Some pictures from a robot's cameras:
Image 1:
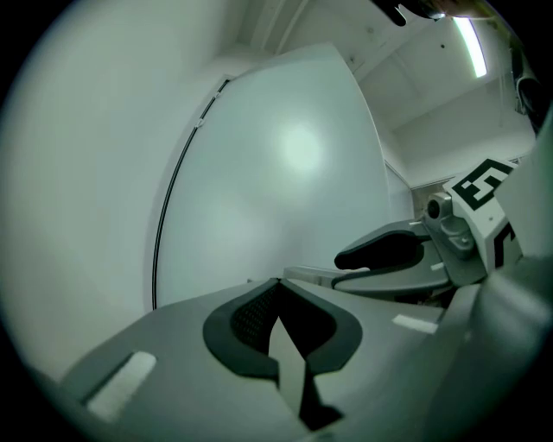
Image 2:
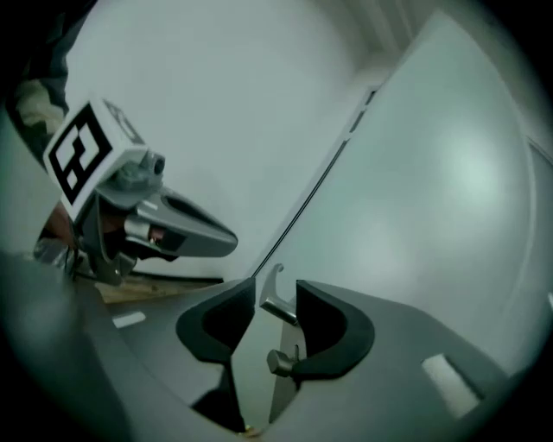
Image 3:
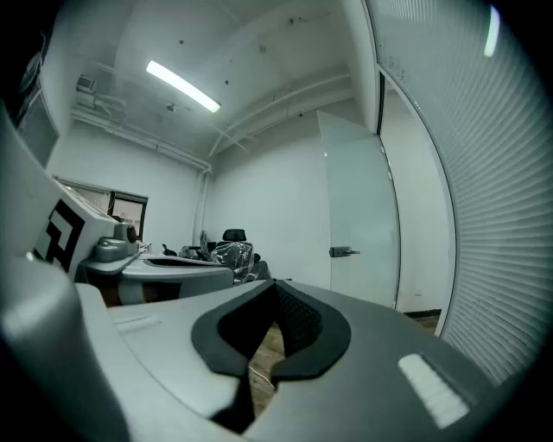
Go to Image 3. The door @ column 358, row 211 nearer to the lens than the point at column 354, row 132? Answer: yes
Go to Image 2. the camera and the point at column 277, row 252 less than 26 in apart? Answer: no
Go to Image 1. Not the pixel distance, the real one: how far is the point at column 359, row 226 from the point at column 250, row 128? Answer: 44.9 in
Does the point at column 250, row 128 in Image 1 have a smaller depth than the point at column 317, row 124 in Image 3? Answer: yes
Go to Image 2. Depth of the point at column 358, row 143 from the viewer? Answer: 26.4 in
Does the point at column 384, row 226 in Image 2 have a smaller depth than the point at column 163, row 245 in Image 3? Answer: yes
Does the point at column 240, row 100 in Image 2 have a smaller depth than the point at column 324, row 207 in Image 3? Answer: yes
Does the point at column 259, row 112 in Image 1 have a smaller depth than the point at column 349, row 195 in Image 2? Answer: no
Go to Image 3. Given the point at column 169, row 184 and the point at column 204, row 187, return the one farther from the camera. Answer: the point at column 204, row 187
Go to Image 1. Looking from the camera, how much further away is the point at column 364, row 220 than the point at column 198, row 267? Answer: 18.4 in
